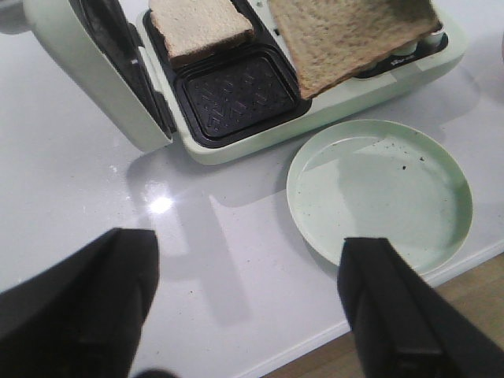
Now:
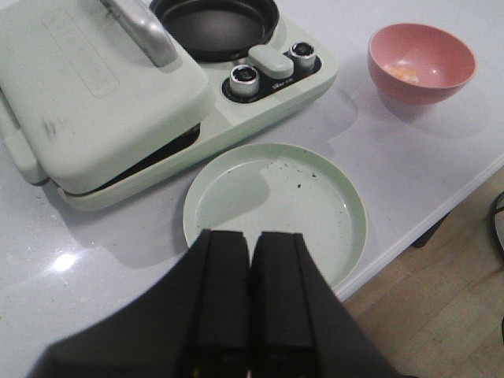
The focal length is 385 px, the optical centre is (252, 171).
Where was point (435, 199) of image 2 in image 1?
out of view
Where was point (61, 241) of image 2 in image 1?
[180, 187]
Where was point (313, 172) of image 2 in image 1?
[421, 156]
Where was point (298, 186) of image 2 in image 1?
[403, 167]
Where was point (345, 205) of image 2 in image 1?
[451, 194]
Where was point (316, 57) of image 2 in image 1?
[443, 34]
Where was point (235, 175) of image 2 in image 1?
[340, 148]
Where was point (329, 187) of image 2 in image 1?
[437, 172]
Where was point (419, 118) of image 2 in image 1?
out of view
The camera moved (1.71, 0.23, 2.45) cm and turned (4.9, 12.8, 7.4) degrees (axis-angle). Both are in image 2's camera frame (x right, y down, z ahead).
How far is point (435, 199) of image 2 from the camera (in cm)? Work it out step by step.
In image 1: out of view, so can't triangulate
Estimated depth ≈ 43.2 cm
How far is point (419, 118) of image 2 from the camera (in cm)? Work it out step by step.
In image 1: out of view, so can't triangulate
Estimated depth ≈ 50.6 cm
